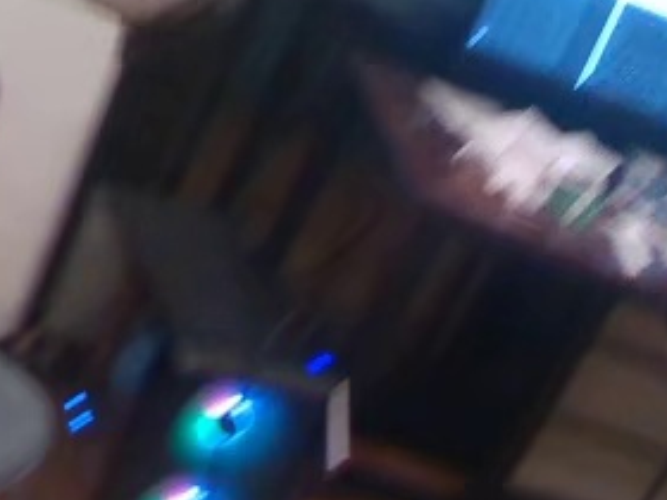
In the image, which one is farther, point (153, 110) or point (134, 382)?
point (153, 110)

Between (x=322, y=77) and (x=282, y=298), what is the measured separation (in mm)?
625

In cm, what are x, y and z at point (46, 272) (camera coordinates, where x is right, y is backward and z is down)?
(-43.9, -220.0, 3.4)

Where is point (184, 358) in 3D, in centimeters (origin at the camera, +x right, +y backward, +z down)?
(-17.4, -168.9, 12.7)

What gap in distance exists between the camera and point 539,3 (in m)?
2.292

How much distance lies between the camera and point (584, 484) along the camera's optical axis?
2.728 meters

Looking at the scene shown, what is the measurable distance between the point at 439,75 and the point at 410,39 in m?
0.079

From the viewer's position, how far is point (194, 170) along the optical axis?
252.4 cm

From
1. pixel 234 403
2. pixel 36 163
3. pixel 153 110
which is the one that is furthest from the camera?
pixel 153 110

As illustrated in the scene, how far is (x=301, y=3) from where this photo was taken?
247.1 centimetres

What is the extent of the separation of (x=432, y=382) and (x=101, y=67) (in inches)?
34.29

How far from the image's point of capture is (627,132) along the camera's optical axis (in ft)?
7.860

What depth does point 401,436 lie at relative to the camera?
264.6 centimetres

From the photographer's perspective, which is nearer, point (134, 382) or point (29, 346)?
point (134, 382)

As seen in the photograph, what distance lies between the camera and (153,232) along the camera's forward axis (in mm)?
1976

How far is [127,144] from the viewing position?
248.7cm

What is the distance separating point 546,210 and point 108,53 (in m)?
0.663

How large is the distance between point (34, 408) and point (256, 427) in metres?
0.355

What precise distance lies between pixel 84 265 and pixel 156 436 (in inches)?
18.52

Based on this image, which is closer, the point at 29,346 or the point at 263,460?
the point at 263,460

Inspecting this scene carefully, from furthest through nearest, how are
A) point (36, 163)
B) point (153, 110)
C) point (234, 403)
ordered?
point (153, 110) > point (36, 163) > point (234, 403)

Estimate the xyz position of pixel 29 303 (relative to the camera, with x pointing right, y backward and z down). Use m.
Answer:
(-0.474, -2.246, 0.083)

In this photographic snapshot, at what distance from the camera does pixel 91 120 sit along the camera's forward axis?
2.135 m
